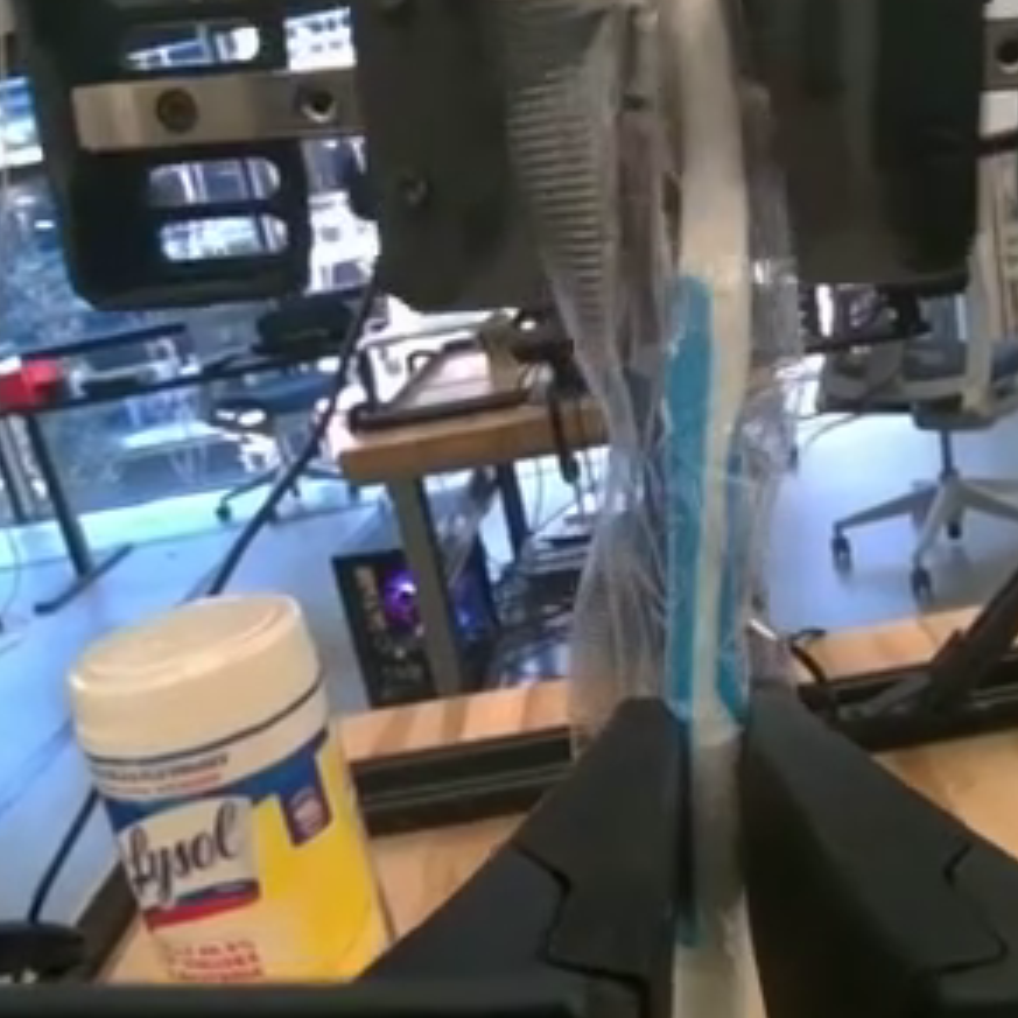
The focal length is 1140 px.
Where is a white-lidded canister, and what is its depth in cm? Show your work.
Position in the image: (201, 708)
Edges: (118, 832), (347, 769)
Apparent size = sqrt((347 - 118)**2 + (832 - 769)**2) = 238 px
Physical size ~ 9.8 cm
Depth = focal length * physical size / apparent size = 1140 * 9.8 / 238 = 46.9 cm
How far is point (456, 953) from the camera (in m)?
0.06
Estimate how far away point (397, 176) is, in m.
0.15
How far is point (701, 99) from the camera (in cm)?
10.1
